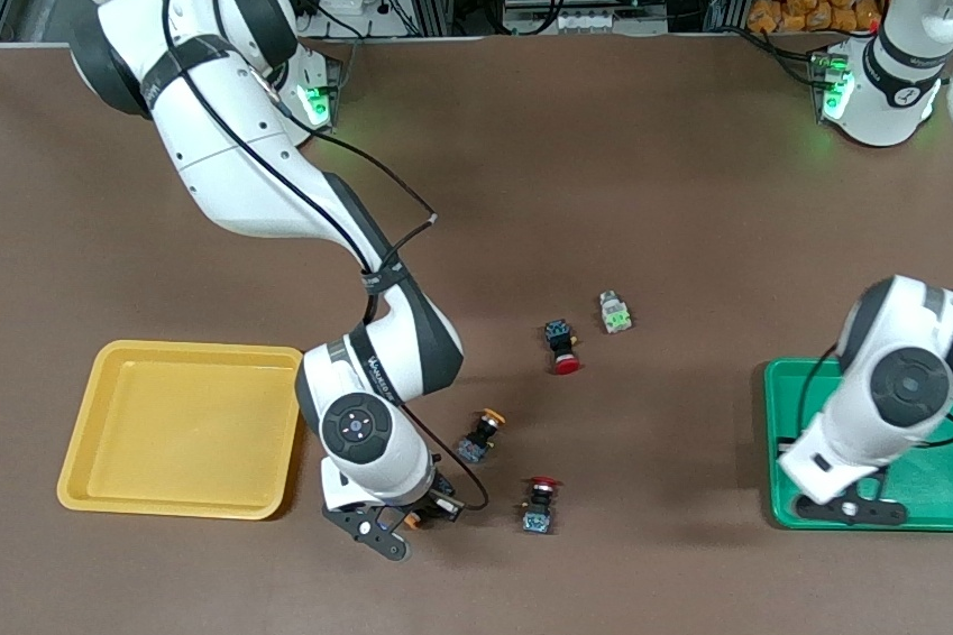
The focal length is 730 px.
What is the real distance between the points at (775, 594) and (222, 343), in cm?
90.4
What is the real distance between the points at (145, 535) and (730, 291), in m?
0.95
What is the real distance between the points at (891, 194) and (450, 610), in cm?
97.0
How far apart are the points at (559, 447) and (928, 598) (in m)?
0.55
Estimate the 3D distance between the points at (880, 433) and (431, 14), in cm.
193.1
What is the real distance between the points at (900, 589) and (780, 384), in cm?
32.8
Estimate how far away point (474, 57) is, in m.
1.33
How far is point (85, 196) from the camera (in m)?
1.26
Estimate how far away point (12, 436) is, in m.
1.11
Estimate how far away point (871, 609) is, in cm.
100.0
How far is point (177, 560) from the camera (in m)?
1.04
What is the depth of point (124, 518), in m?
1.06
